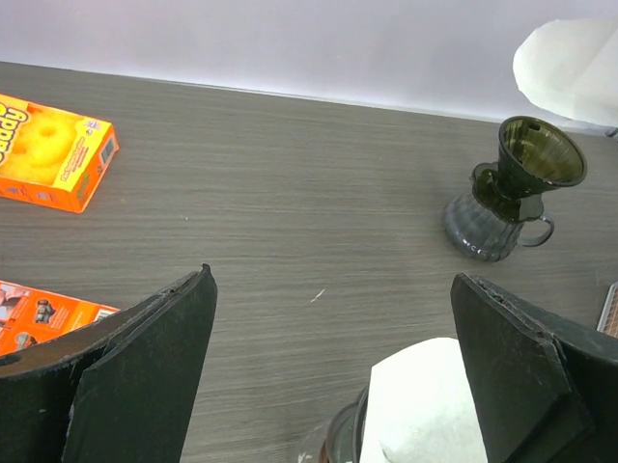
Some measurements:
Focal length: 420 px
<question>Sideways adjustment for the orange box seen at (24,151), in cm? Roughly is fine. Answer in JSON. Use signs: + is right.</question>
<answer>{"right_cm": -33}</answer>
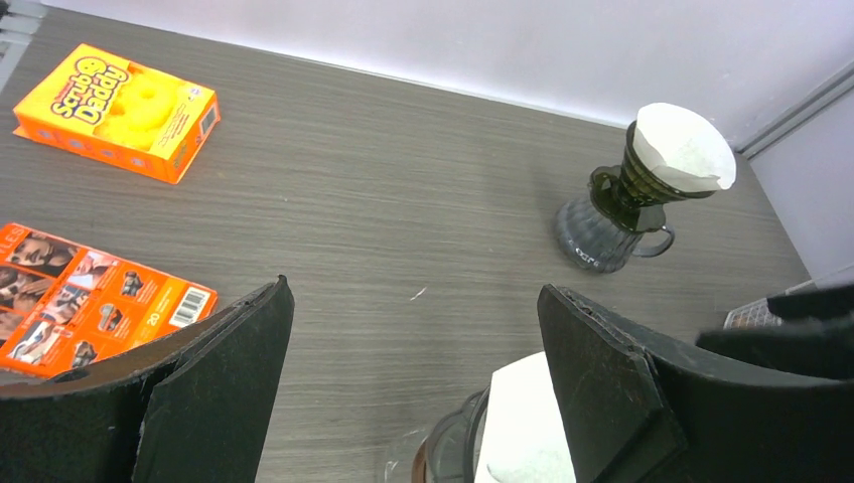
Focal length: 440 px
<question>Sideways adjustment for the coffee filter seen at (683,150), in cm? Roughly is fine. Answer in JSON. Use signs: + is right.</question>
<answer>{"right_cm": 25}</answer>
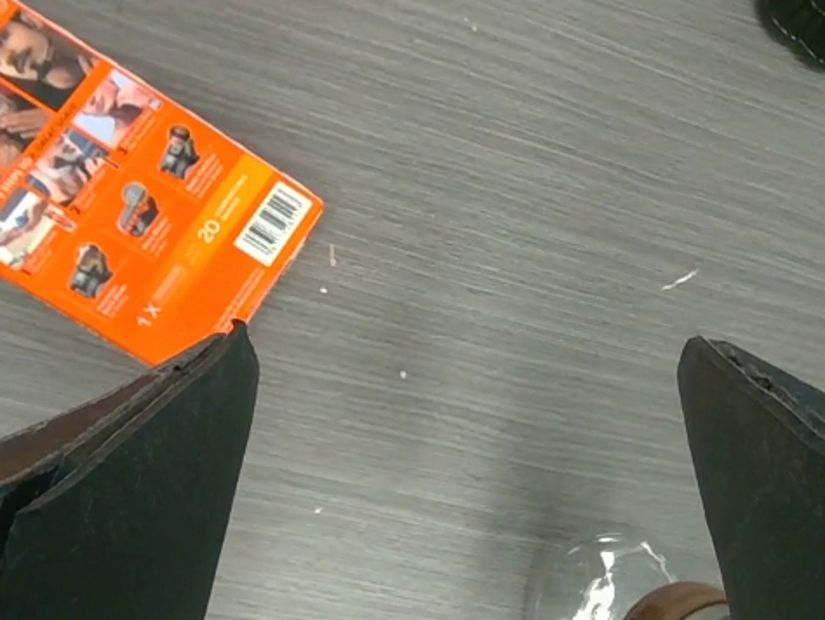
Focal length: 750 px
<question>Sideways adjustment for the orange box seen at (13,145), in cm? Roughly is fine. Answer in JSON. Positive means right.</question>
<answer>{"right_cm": -20}</answer>
